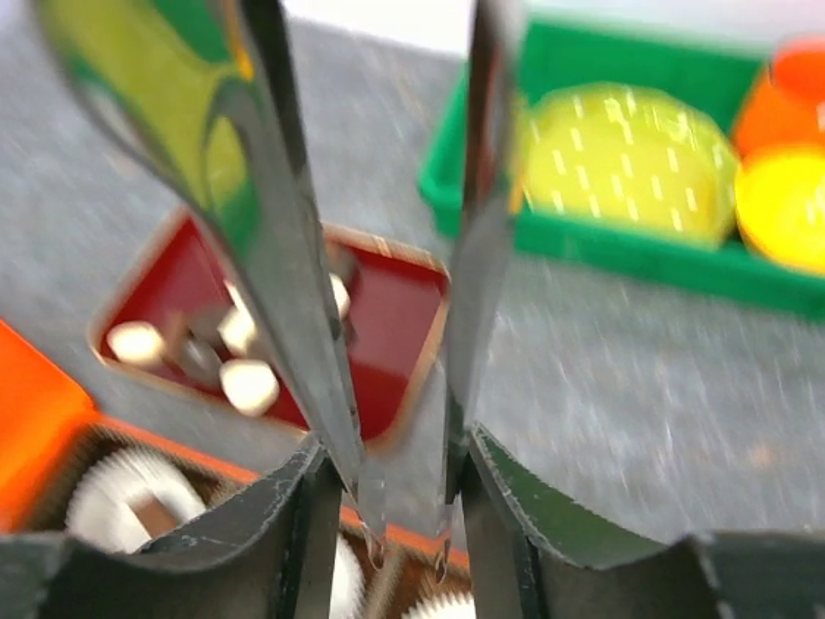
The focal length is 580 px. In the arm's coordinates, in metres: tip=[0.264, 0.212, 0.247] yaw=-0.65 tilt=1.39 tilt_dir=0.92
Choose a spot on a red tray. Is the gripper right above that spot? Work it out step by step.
Red tray: at (400, 282)
Where the gripper would land: (413, 566)
Offset right in the image ~ -0.007 m
Offset up in the image ~ 0.219 m
Image right, in the arm's axes = (cos(yaw), sin(yaw)) = (cos(-0.65), sin(-0.65)) = (0.796, -0.605)
Image up, in the arm's axes = (-sin(yaw), cos(yaw)) = (0.605, 0.796)
Move = offset right * image right + offset up * image up = -0.007 * (0.796, -0.605) + 0.219 * (0.605, 0.796) = (0.127, 0.179) m
Goal = tip + move = (0.264, 0.212) + (0.127, 0.179) = (0.391, 0.391) m
Distance to move = sqrt(0.127**2 + 0.179**2) = 0.219 m
Lined up (within 0.02 m)? 0.219 >= 0.02, so no
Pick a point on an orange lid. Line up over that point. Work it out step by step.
Orange lid: at (11, 409)
Where the gripper would land: (413, 566)
Offset right in the image ~ -0.288 m
Offset up in the image ~ 0.116 m
Image right, in the arm's axes = (cos(yaw), sin(yaw)) = (cos(-0.65), sin(-0.65)) = (0.796, -0.605)
Image up, in the arm's axes = (-sin(yaw), cos(yaw)) = (0.605, 0.796)
Move = offset right * image right + offset up * image up = -0.288 * (0.796, -0.605) + 0.116 * (0.605, 0.796) = (-0.159, 0.267) m
Goal = tip + move = (0.264, 0.212) + (-0.159, 0.267) = (0.105, 0.479) m
Distance to move = sqrt((-0.159)**2 + 0.267**2) = 0.311 m
Lined up already (within 0.02 m)? 0.311 >= 0.02, so no
